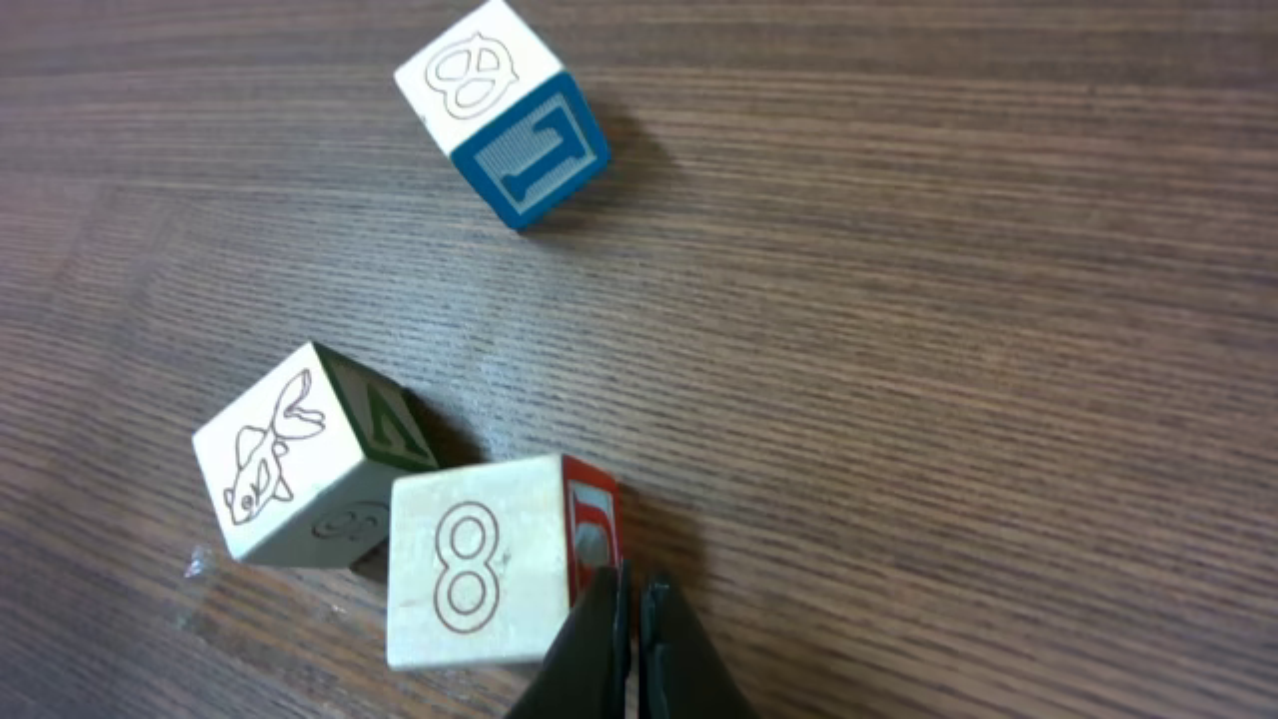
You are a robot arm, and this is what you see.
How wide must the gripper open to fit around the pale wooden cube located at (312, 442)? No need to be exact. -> Approximately 4 cm
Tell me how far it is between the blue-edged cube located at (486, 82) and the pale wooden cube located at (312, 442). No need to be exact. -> Approximately 8 cm
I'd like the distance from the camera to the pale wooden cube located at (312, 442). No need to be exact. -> Approximately 11 cm
